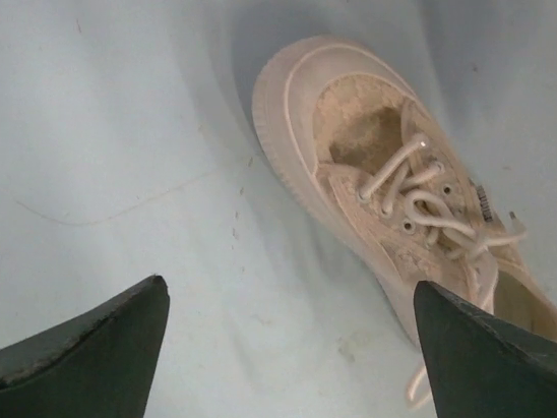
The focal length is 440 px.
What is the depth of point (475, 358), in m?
0.101
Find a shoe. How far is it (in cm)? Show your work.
Location: (370, 169)
Endpoints: (356, 252), (463, 166)
Size in pixels = sqrt((463 - 356)**2 + (252 - 166)**2) = 137 px
Actual size ~ 8.2 cm
Distance = focal length * actual size / size in pixels = 440 * 8.2 / 137 = 26.3 cm
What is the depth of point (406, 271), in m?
0.245
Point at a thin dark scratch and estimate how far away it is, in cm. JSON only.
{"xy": [155, 197], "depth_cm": 27.0}
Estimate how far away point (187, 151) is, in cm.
27.3
